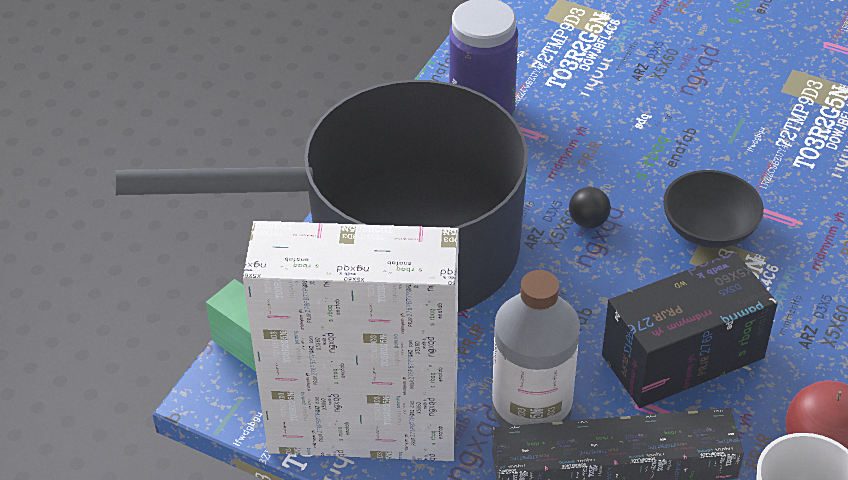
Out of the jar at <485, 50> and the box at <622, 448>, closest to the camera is the box.
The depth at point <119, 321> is 2.2 meters.
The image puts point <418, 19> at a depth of 2.7 meters.
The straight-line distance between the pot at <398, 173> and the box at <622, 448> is 0.4 meters.
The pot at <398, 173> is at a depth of 1.5 meters.
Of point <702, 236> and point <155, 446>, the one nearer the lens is point <702, 236>.
